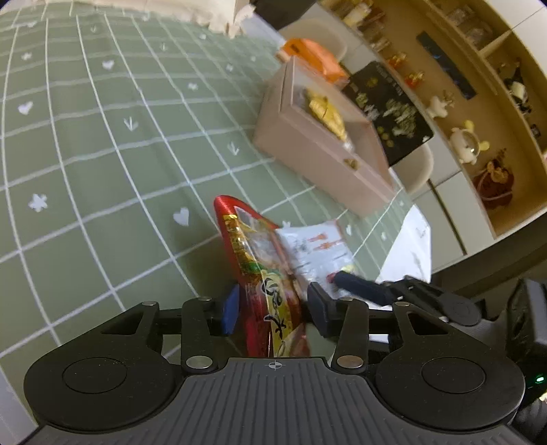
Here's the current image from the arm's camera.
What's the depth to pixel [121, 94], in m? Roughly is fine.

It's 0.19m away.

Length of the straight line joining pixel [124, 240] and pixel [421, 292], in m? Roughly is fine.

That's roughly 0.23m.

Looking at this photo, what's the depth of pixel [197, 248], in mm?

Looks like 180mm.

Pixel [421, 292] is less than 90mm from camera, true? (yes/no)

no

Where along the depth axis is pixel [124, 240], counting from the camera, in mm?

147mm, roughly.

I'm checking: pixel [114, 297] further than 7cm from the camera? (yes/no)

yes

